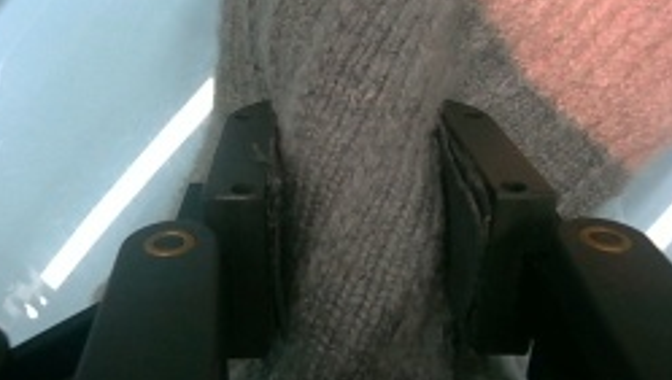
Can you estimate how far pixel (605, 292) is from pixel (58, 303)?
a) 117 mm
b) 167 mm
a) 117 mm
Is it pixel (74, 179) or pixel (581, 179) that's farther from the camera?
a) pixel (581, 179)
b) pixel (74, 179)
b) pixel (74, 179)
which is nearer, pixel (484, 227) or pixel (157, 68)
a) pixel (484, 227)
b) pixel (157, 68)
a) pixel (484, 227)
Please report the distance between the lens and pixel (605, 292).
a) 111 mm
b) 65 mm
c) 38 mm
b) 65 mm
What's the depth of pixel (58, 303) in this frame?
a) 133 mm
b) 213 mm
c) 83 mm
a) 133 mm
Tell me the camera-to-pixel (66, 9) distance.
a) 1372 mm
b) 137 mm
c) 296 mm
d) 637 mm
b) 137 mm
